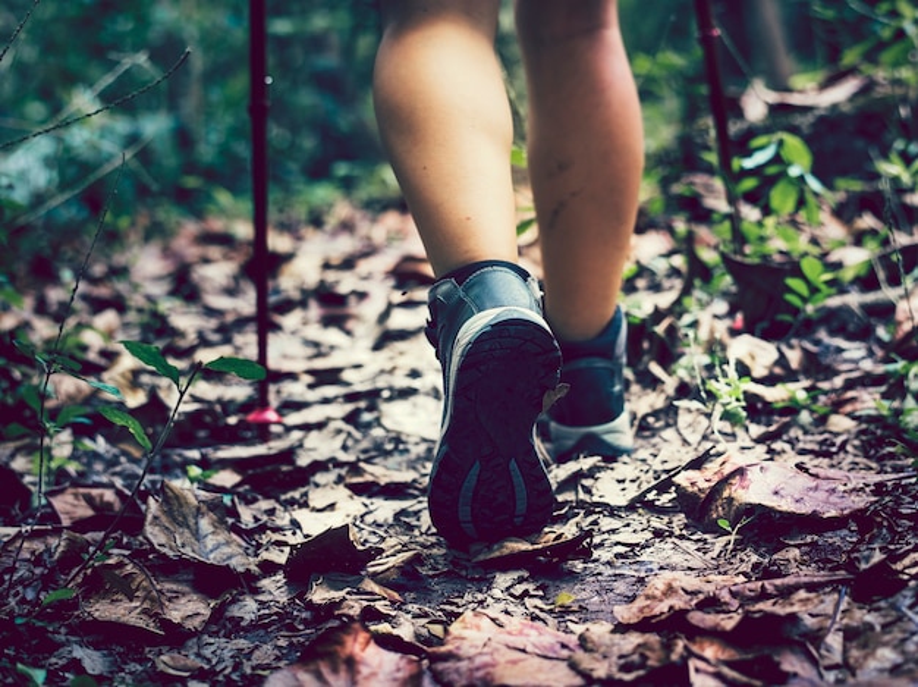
I'm curious how long the dry brown leaf seen at <761, 492> is. (Unit: m) Digits only. 0.173
how far away is the hiking boot seen at <491, 404> from the dry brown leaf seen at <761, 492>
(Unit: m) Digits only. 0.246
